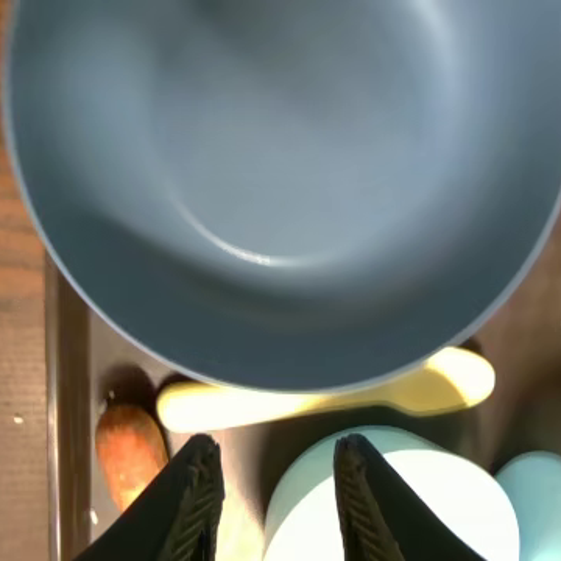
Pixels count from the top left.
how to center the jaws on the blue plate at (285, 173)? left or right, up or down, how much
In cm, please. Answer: 0.6cm to the right and 1.7cm up
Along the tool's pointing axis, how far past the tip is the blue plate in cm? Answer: around 14.7cm
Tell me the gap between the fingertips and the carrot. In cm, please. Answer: around 12.8cm
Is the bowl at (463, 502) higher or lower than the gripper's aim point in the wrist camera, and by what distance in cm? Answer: 11.2cm down
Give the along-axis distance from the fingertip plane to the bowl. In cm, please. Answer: around 8.5cm
